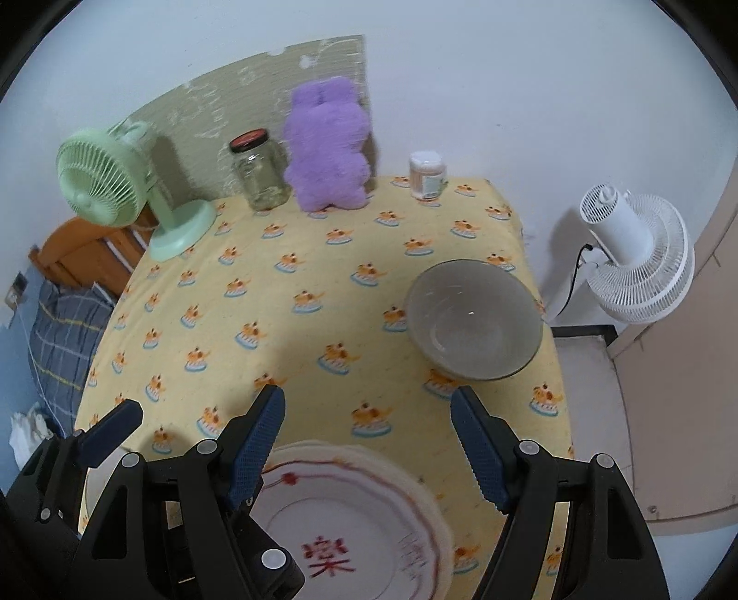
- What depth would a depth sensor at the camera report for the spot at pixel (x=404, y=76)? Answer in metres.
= 0.334
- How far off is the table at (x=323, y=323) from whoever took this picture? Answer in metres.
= 0.329
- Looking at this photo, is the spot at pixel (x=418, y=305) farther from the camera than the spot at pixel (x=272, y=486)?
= Yep.
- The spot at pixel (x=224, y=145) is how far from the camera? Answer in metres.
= 0.434
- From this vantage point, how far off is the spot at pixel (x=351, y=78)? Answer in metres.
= 0.338
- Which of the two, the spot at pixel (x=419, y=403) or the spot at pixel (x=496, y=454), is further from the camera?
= spot at pixel (x=419, y=403)
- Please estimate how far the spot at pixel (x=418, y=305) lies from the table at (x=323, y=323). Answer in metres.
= 0.122
